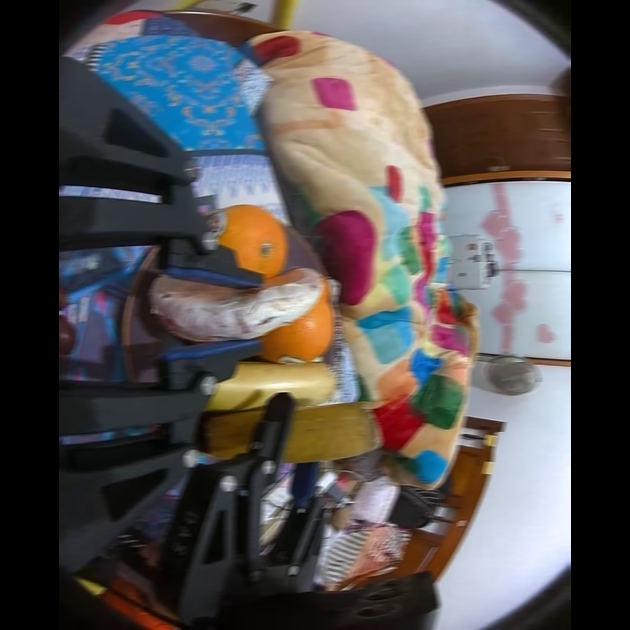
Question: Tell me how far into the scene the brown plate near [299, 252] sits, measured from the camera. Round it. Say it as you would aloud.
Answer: Twenty-one centimetres.

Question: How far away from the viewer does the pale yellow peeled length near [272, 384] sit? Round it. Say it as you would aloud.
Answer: Fifteen centimetres.

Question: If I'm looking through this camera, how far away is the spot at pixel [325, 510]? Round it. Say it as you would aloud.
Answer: Thirteen centimetres.

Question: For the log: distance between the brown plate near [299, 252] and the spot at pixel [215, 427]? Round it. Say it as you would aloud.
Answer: Sixteen centimetres.

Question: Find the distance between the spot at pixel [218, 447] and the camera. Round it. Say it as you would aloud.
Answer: Thirteen centimetres.

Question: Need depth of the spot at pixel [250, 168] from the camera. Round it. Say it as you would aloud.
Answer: Nineteen centimetres.

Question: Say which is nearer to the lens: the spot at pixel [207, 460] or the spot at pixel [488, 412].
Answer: The spot at pixel [207, 460].

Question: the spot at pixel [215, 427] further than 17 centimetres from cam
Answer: No.

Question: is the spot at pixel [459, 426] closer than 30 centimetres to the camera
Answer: No.

